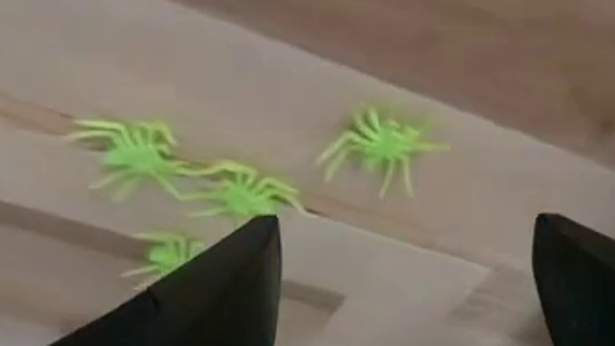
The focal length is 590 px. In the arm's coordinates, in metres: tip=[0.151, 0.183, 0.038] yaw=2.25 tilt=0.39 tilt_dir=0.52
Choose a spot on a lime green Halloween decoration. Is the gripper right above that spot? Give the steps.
Lime green Halloween decoration: at (382, 140)
Spot straight below the gripper: (416, 86)
Offset right in the picture ~ -0.008 m
Offset up in the picture ~ -0.018 m
Picture right, in the arm's axes = (cos(yaw), sin(yaw)) = (cos(2.25), sin(2.25)) = (-0.628, 0.778)
Picture up, in the arm's axes = (-sin(yaw), cos(yaw)) = (-0.778, -0.628)
Move = offset right * picture right + offset up * picture up = -0.008 * (-0.628, 0.778) + (-0.018) * (-0.778, -0.628) = (0.019, 0.005) m
Target = tip + move = (0.151, 0.183) + (0.019, 0.005) = (0.170, 0.188) m
Distance to move = sqrt(0.019**2 + 0.005**2) = 0.01965 m
Lined up (within 0.02 m)? 0.01965 < 0.02, so yes
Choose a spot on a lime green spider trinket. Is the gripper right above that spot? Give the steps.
Lime green spider trinket: at (138, 140)
Spot straight below the gripper: (416, 86)
Offset right in the picture ~ -0.073 m
Offset up in the picture ~ -0.019 m
Picture right, in the arm's axes = (cos(yaw), sin(yaw)) = (cos(2.25), sin(2.25)) = (-0.628, 0.778)
Picture up, in the arm's axes = (-sin(yaw), cos(yaw)) = (-0.778, -0.628)
Move = offset right * picture right + offset up * picture up = -0.073 * (-0.628, 0.778) + (-0.019) * (-0.778, -0.628) = (0.061, -0.045) m
Target = tip + move = (0.151, 0.183) + (0.061, -0.045) = (0.212, 0.138) m
Distance to move = sqrt(0.061**2 + (-0.045)**2) = 0.076 m
Lined up (within 0.02 m)? 0.076 >= 0.02, so no
